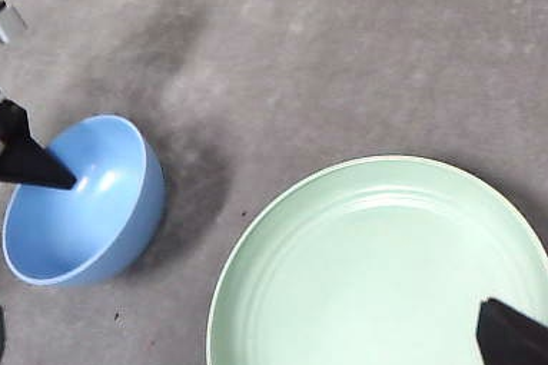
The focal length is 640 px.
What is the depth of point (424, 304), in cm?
36.2
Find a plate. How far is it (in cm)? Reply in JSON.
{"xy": [388, 327], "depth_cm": 36.4}
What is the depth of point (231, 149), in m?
0.50
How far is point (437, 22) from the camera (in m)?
0.46
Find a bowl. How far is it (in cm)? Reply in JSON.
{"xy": [86, 203], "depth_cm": 51.9}
